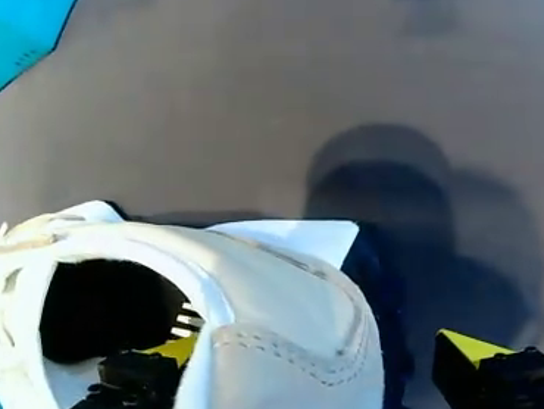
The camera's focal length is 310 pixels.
**Question:** Which object has the greater depth, the spot at (521, 158) or the spot at (156, 187)?
**Answer:** spot at (156, 187)

**Question:** Estimate depth: the spot at (203, 164). (Unit: cm) No need to be exact.
**Answer:** 16

**Question:** Quick one: the spot at (152, 44) nearer the lens than the spot at (396, 375)?
**Answer:** nope

**Question:** What is the depth value of the spot at (366, 108)? (Unit: cm) No need to be exact.
**Answer:** 14

